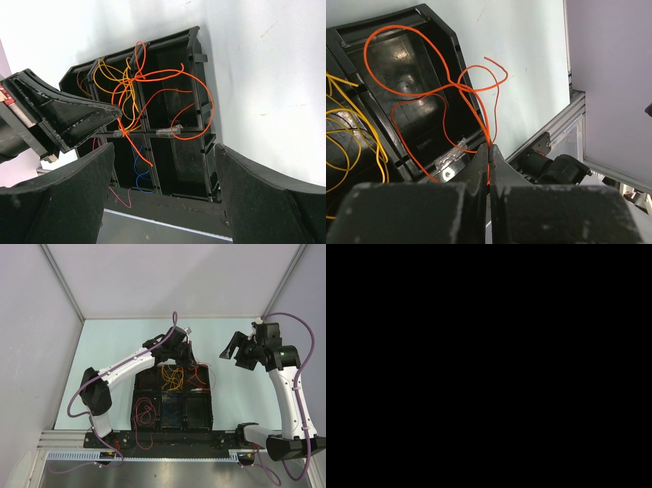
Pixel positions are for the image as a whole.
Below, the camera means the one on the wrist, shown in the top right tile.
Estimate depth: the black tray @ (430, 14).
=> 23.8 cm
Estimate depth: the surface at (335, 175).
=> 25.1 cm
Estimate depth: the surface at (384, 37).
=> 21.9 cm
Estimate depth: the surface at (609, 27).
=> 48.6 cm
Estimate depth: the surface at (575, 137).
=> 68.2 cm
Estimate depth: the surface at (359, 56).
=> 23.8 cm
